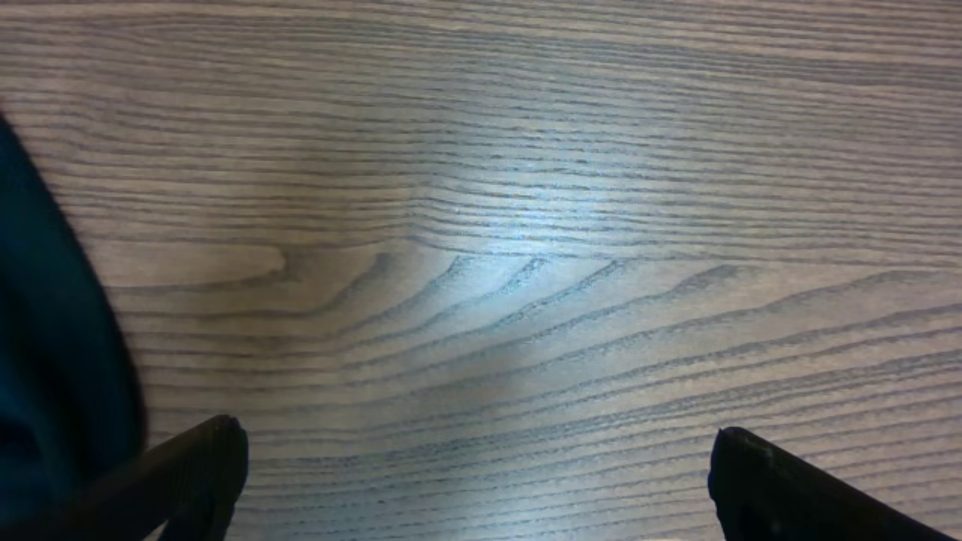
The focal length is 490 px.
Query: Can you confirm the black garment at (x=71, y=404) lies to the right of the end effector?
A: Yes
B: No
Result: B: No
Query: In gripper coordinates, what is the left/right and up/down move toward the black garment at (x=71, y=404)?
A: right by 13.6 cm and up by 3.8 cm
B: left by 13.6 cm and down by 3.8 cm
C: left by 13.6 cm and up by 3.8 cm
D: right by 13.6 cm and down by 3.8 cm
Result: B: left by 13.6 cm and down by 3.8 cm
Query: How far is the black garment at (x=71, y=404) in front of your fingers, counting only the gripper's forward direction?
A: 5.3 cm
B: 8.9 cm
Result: A: 5.3 cm
